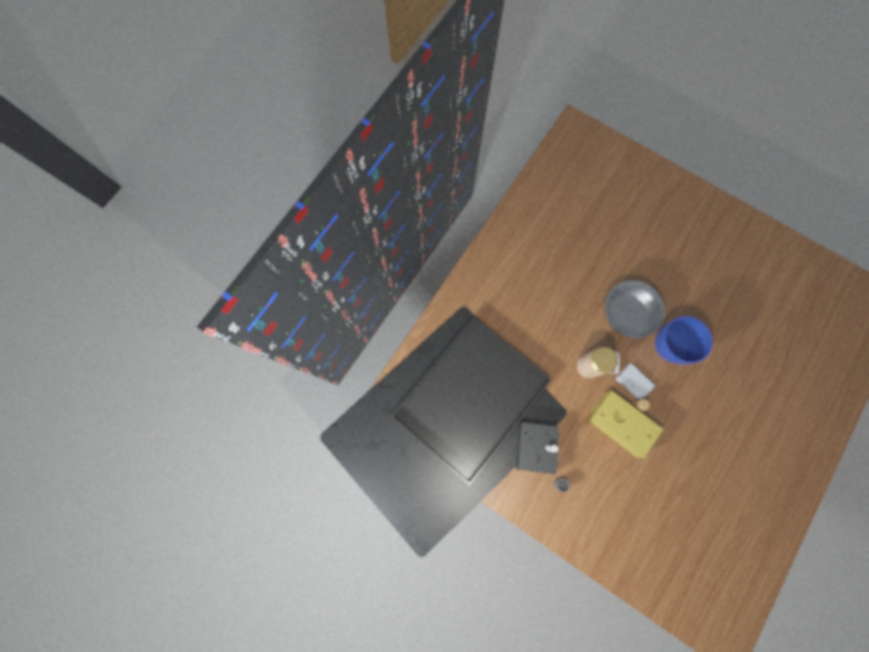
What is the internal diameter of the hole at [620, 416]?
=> Around 3.5 cm
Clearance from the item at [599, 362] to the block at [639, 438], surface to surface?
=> Around 4.7 cm
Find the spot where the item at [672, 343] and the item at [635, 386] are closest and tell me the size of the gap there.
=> Around 7.0 cm
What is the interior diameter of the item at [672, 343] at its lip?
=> Around 11.4 cm
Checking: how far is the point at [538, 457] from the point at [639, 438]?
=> Around 25.5 cm
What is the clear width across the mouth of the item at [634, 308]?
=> Around 15.0 cm
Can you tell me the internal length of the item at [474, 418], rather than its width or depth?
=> Around 33.2 cm
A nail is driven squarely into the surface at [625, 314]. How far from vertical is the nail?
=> Around 0 deg
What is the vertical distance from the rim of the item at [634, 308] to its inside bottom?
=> Around 4.1 cm
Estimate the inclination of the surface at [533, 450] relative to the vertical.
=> Around 88 deg
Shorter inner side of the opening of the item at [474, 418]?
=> Around 25.1 cm
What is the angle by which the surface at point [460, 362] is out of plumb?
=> Around 90 deg
